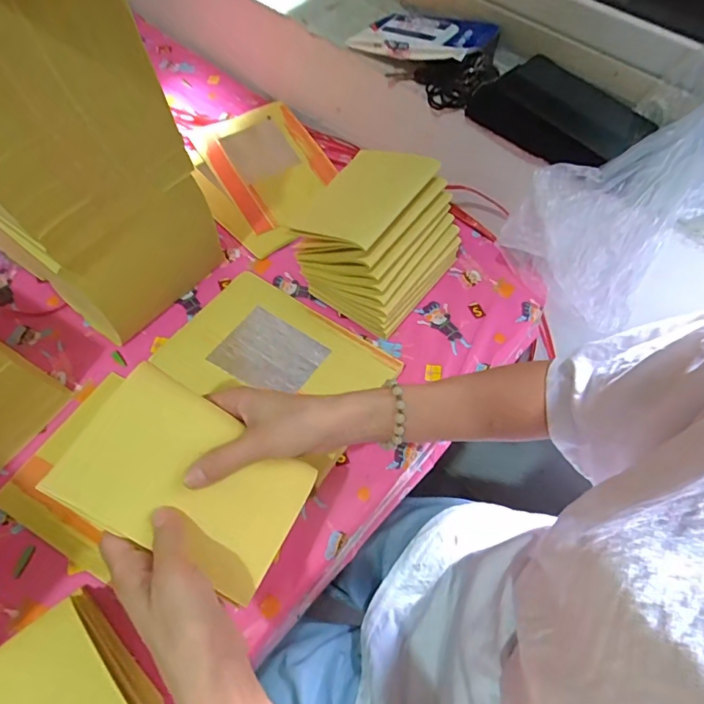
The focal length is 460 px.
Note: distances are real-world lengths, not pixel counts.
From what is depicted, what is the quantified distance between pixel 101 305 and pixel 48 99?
19.8 cm

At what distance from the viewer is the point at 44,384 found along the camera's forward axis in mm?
464

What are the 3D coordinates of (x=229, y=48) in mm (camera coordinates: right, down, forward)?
(-211, -523, 801)

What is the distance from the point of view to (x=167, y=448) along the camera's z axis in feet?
1.116

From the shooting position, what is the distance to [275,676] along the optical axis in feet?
1.773

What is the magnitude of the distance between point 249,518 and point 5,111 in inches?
13.03

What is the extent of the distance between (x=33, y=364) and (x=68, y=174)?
24.7 centimetres

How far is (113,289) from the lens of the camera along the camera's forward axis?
482 millimetres

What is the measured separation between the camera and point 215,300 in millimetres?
560

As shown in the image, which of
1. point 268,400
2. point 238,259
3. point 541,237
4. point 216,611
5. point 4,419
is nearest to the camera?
point 216,611

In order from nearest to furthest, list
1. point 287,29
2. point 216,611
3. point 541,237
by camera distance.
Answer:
1. point 216,611
2. point 541,237
3. point 287,29

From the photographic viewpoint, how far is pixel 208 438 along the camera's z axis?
1.149ft

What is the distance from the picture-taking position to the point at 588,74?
1.755 feet

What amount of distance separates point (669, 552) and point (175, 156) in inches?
19.20

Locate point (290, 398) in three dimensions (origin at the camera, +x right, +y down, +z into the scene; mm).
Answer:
(-48, 36, 363)

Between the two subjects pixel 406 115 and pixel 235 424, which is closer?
pixel 235 424

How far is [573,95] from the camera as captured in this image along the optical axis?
1.846 feet

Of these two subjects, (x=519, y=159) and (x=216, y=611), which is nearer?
(x=216, y=611)

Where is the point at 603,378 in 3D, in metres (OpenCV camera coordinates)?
(0.193, 0.020, 0.356)

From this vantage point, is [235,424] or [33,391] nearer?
[235,424]

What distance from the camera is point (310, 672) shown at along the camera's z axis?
0.541 metres

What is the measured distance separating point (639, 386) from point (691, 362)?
3.8cm

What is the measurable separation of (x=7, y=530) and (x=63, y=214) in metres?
0.291
